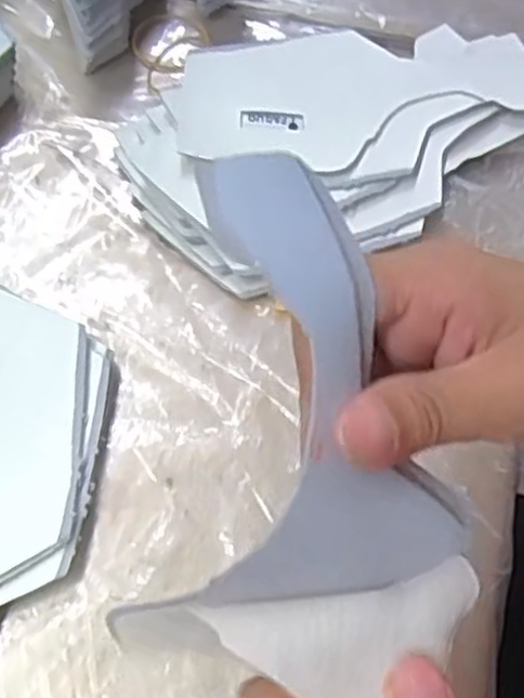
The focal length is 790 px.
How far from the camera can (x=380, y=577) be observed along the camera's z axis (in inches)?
9.03

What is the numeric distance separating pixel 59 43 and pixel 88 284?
17.5 cm

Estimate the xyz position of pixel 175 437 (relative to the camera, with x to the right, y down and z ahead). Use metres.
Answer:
(-0.041, 0.042, 0.371)

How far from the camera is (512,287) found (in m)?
0.22

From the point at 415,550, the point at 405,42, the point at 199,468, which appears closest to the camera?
the point at 415,550

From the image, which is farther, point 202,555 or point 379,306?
point 202,555

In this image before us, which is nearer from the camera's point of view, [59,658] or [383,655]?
[383,655]

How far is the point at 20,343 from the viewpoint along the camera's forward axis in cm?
36.4

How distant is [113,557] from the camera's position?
1.142 feet

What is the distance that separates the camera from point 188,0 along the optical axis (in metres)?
0.50

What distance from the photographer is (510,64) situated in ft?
1.51

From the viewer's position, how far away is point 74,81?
463mm

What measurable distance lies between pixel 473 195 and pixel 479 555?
0.638 ft

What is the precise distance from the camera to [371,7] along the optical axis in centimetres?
49.3

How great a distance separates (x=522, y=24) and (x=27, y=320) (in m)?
0.36

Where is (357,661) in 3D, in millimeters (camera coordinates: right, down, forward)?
(25, 82, 214)

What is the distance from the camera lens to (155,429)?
0.37m

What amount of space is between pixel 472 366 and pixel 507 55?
1.039 feet

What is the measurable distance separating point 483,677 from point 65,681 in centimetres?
17.2

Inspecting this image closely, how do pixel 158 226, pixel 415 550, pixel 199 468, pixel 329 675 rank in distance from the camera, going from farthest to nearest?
pixel 158 226
pixel 199 468
pixel 415 550
pixel 329 675

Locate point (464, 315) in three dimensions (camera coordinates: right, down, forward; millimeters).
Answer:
(54, -9, 215)
